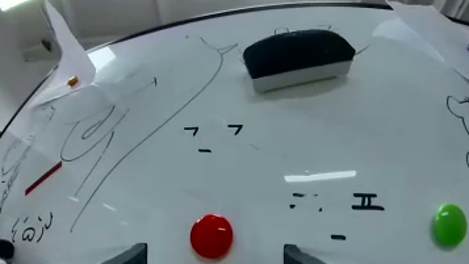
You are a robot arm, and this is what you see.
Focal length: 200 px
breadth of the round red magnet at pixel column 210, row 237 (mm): 31
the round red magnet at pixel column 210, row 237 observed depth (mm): 130
